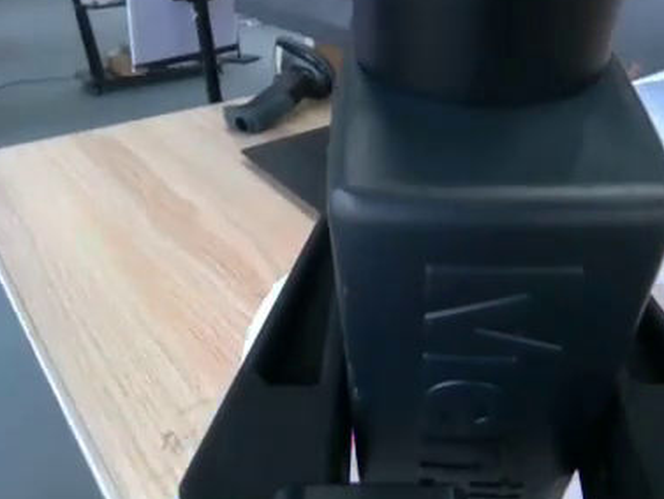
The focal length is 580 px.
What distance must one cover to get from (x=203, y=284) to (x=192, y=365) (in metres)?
0.075

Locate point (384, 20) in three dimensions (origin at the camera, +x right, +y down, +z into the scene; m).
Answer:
(0.006, -0.024, 0.060)

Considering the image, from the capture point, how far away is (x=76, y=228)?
46.6 cm

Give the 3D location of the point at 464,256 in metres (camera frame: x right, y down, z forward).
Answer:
(0.013, 0.001, 0.056)

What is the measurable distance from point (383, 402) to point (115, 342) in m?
0.304

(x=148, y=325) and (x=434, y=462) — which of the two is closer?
(x=434, y=462)

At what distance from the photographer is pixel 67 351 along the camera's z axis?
346mm

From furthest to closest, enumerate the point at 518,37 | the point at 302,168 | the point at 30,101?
1. the point at 30,101
2. the point at 302,168
3. the point at 518,37

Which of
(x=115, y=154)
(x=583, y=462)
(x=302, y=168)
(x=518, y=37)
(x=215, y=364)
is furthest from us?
(x=115, y=154)

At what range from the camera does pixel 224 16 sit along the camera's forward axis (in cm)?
98.3

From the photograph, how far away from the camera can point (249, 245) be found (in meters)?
0.425

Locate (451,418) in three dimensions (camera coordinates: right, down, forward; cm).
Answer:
(1.6, 2.3, 7.6)

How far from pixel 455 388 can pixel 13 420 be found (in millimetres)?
1607

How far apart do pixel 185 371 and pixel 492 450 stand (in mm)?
265

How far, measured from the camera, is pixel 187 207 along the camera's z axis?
0.484m

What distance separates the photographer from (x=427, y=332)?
0.065m

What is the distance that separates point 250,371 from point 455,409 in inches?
1.12

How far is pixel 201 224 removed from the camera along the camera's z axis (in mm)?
457

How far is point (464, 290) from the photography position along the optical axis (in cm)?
5.9

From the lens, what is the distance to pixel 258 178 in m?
0.515

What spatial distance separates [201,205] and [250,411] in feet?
1.376

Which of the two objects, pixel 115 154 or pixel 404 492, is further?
pixel 115 154

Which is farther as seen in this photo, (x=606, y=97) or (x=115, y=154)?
(x=115, y=154)
